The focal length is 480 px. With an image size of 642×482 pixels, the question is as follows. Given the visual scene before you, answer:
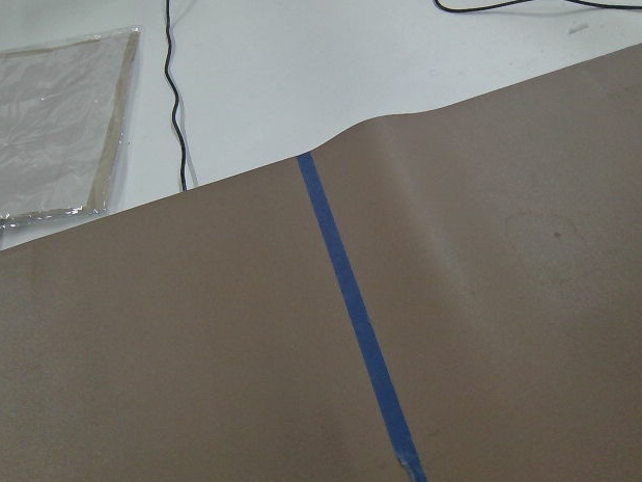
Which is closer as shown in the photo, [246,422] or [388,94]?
[246,422]

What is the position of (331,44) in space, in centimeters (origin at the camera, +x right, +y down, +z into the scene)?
(1.2, -22.1, 54.4)

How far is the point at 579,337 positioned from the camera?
0.798ft

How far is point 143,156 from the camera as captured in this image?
1.649 feet

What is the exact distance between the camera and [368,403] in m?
0.244

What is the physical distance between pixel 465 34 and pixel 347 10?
0.142m

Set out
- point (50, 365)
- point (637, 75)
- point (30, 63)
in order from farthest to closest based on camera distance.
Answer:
point (30, 63) > point (637, 75) > point (50, 365)

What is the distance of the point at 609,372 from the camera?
232mm

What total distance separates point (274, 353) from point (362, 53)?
0.381 m

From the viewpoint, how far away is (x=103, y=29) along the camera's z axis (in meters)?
0.628

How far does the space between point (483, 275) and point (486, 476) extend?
0.102 meters

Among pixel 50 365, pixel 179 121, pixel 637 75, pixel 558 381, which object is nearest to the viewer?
pixel 558 381

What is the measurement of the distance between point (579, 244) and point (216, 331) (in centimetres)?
21.1

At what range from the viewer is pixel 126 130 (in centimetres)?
52.6

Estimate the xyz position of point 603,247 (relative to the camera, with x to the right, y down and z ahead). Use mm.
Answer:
(156, 4, 264)

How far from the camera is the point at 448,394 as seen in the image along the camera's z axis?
0.788 feet

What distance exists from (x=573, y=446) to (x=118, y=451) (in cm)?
22.6

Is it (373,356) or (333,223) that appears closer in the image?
(373,356)

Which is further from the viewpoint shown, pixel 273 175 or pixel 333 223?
pixel 273 175

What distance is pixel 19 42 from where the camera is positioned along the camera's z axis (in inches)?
25.36

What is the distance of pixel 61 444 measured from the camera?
26.2 centimetres

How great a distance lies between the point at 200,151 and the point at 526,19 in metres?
0.372

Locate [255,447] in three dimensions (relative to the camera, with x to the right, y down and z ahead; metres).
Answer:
(-0.033, 0.104, 0.243)
